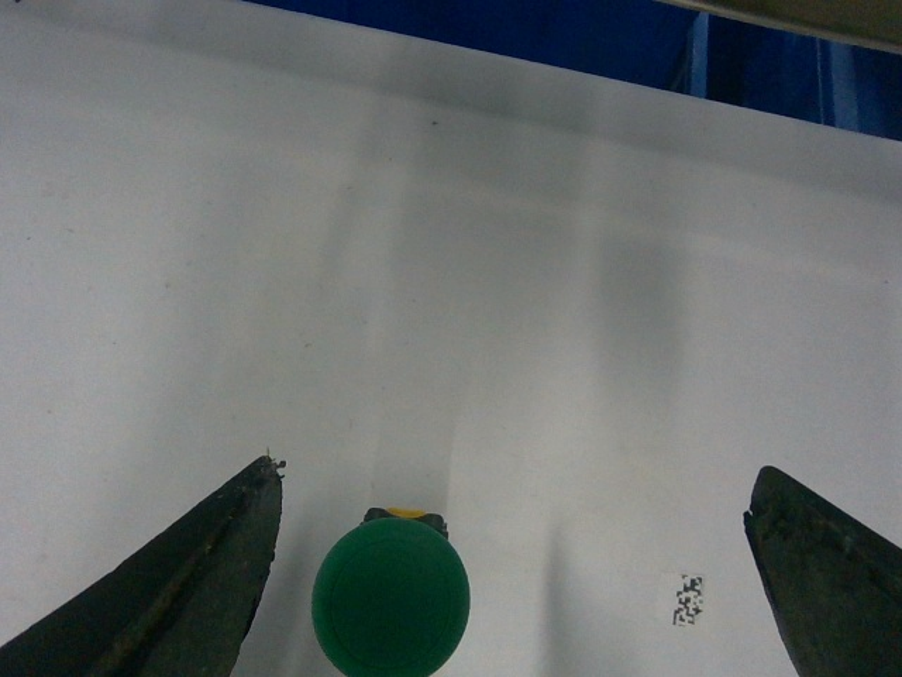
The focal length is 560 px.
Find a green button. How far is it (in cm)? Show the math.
Location: (389, 588)
Opposite edges: (313, 597), (468, 597)
Size in pixels = 468 − 313 = 155 px
True size ≈ 3.5 cm
Depth = focal length × true size ÷ size in pixels = 560 × 3.5 ÷ 155 = 12.6 cm
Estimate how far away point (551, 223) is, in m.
0.253
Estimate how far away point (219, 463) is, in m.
0.211
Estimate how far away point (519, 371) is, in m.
0.231
